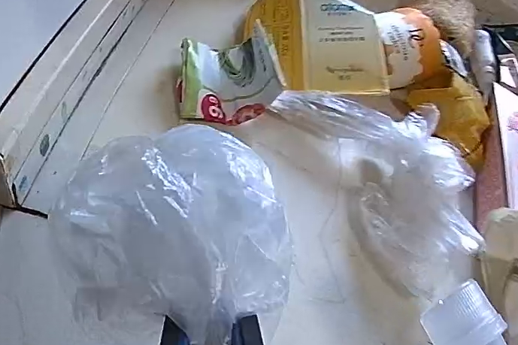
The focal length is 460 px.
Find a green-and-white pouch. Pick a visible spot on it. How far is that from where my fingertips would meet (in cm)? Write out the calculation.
Where the fingertips would meet: pixel (200, 335), depth ≈ 13.1 cm
Green-and-white pouch: pixel (227, 80), depth ≈ 27.0 cm
Ahead = object depth − fingertip depth = 27.0 − 13.1 = 13.9 cm
Right of the fingertips ≈ 1.6 cm
Down from the fingertips ≈ -11.5 cm
Straight-line distance = √(ahead² + right² + down²) = √(13.9² + 1.6² + (-11.5)²) = 18.1 cm
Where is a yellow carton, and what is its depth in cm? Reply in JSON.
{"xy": [325, 43], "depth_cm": 26.4}
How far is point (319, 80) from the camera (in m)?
0.257
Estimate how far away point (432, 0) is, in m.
0.328
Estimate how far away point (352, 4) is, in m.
0.271
